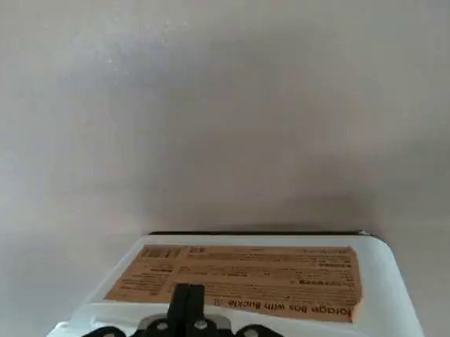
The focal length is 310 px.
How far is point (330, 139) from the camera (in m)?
0.185
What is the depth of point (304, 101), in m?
0.179
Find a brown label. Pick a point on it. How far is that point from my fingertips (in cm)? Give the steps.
Where the fingertips would meet: at (191, 297), depth ≈ 15.6 cm
Brown label: at (303, 283), depth ≈ 17.4 cm
Ahead = object depth - fingertip depth = 17.4 - 15.6 = 1.8 cm
Right of the fingertips ≈ 6.3 cm
Down from the fingertips ≈ -0.2 cm
Straight-line distance = √(ahead² + right² + down²) = √(1.8² + 6.3² + (-0.2)²) = 6.6 cm
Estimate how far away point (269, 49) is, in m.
0.170
